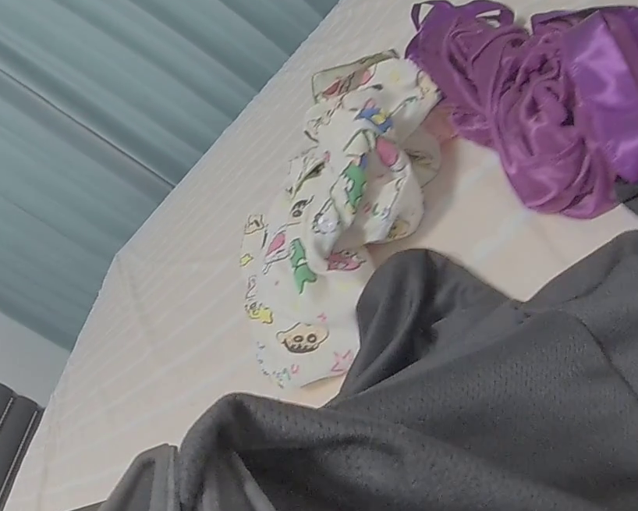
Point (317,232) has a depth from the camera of 35.6cm.
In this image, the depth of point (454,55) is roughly 36.0cm.
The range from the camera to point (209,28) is 140.8cm.
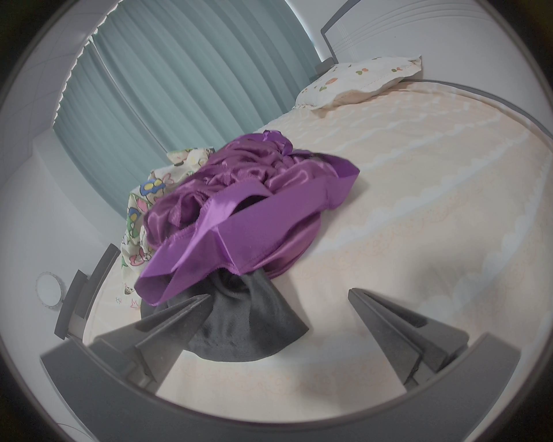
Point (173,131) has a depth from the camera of 116.4cm.
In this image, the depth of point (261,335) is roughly 8.2cm.
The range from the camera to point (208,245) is 9.4cm.
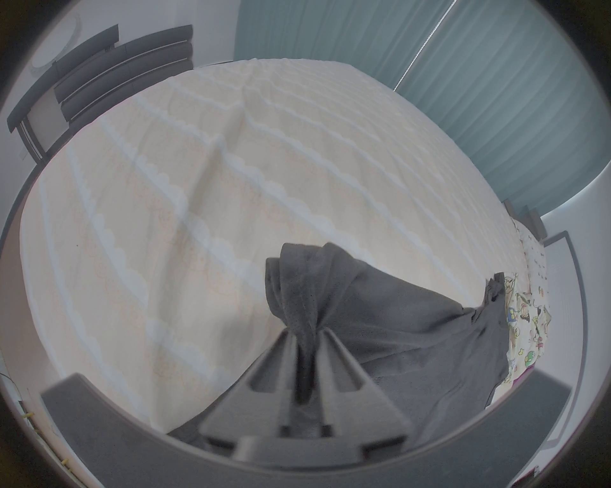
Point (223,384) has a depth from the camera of 8.6cm.
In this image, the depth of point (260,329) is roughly 10.9cm.
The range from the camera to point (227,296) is 11.1cm.
